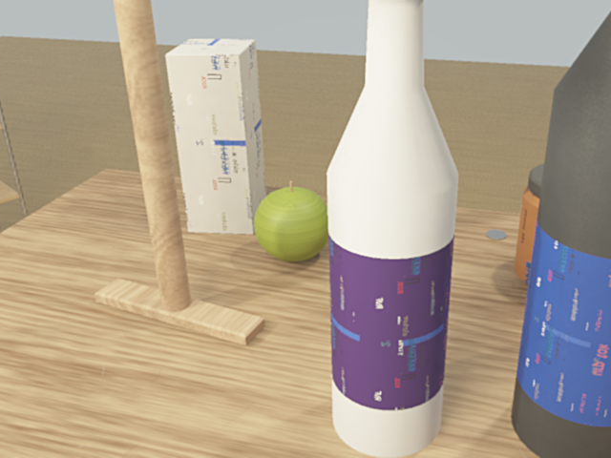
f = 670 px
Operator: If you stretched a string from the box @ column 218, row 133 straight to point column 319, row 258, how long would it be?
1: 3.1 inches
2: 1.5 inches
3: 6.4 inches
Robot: 3
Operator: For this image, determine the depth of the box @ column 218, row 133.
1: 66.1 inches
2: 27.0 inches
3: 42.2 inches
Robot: 2
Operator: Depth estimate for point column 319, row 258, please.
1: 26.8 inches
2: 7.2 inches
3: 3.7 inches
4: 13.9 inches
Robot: 1
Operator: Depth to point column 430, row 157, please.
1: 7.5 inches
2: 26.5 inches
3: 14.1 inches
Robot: 3
